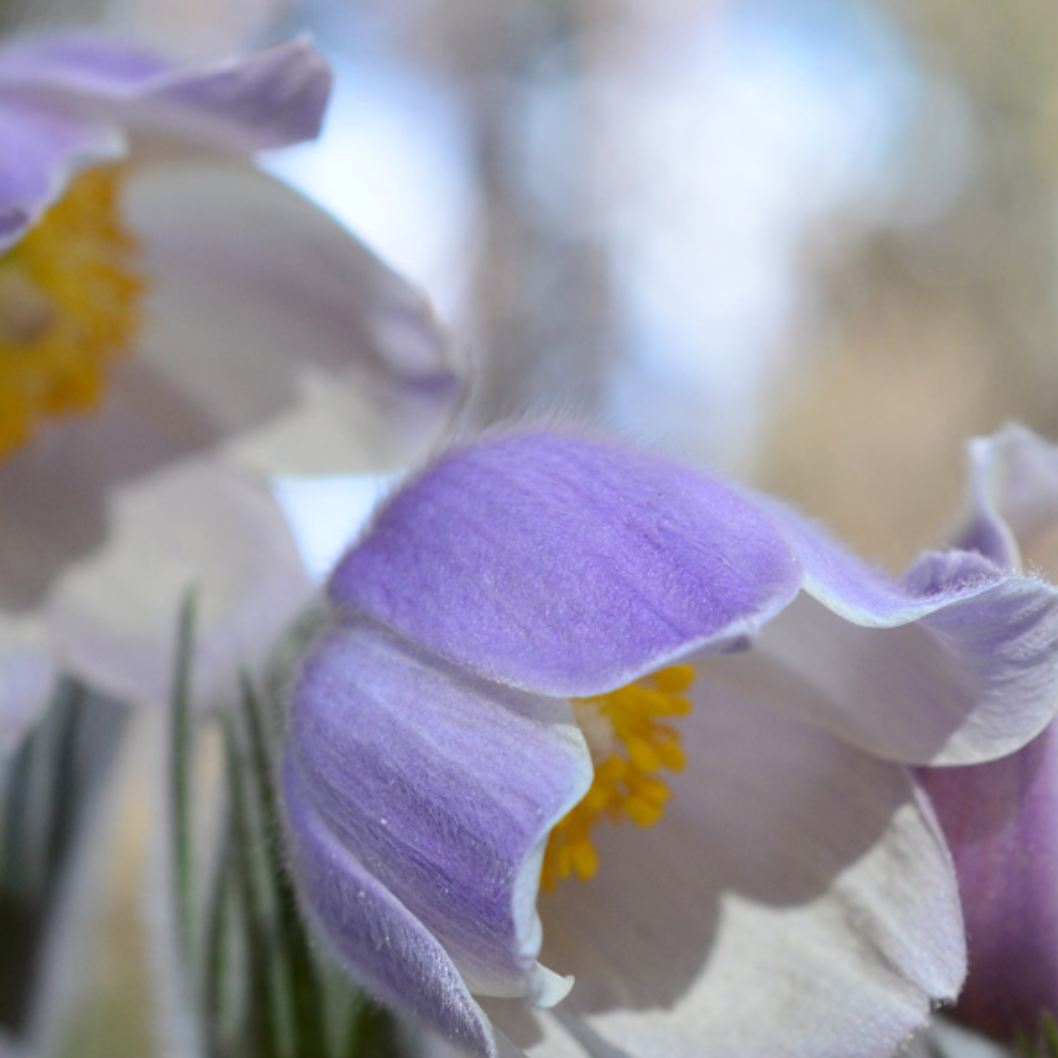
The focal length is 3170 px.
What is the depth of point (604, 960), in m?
0.189
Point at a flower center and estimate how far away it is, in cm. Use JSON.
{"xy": [17, 337], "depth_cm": 21.8}
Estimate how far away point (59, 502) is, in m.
0.217
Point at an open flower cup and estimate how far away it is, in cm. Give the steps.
Pixel: (645, 777)
Edge pixels: (292, 733), (931, 815)
Apparent size = sqrt((931 - 292)^2 + (815 - 733)^2) = 644 px
Real size: about 3.6 cm
Depth = focal length * real size / apparent size = 3170 * 3.6 / 644 = 17.7 cm
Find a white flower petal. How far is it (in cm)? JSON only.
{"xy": [763, 915], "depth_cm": 19.0}
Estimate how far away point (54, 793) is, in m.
0.224
